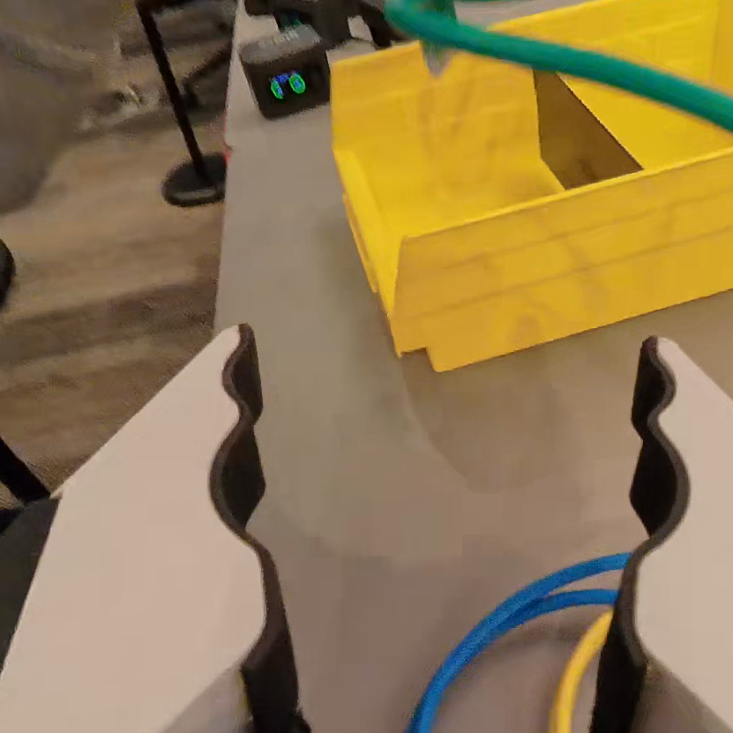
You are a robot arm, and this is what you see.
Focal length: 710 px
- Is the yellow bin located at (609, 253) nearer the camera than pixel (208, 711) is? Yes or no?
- No
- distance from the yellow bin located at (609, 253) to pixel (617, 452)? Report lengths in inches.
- 4.0 in
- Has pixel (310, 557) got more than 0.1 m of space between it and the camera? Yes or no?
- Yes
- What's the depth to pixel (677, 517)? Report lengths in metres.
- 0.083 m
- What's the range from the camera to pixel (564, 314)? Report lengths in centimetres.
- 38.2 cm
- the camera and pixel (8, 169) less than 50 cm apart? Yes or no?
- Yes
